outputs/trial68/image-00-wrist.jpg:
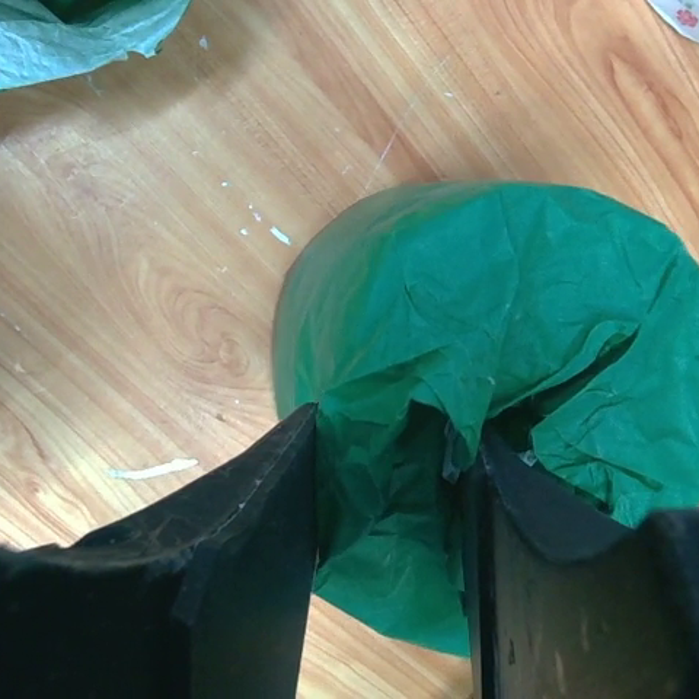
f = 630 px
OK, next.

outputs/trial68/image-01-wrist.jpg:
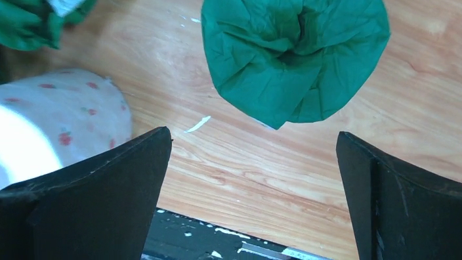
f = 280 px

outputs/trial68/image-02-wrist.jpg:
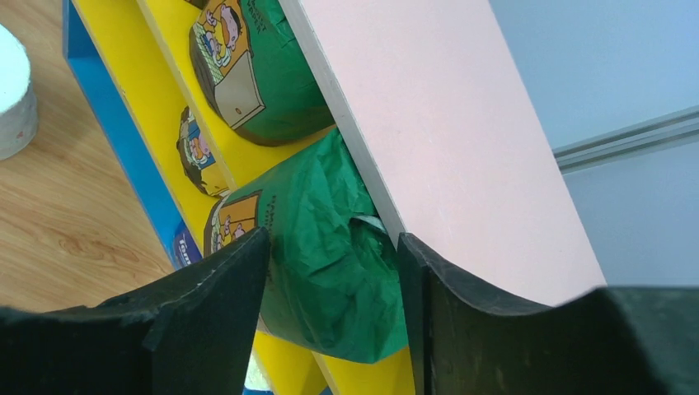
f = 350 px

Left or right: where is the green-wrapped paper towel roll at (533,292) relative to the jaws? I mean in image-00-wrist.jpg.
right
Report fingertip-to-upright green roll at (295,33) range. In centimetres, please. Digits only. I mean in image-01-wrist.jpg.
6.7
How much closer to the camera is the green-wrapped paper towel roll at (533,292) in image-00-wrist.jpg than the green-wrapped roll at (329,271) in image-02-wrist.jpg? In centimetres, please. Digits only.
2.4
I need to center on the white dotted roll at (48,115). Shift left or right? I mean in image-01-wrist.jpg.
left
